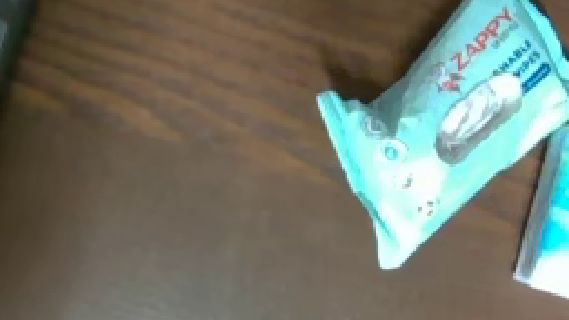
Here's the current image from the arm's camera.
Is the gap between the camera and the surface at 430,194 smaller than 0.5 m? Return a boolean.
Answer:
True
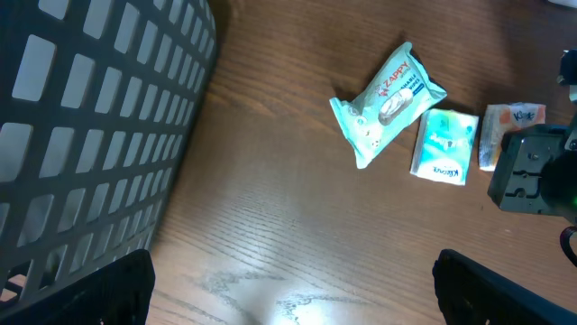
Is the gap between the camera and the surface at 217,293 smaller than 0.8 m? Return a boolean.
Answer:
True
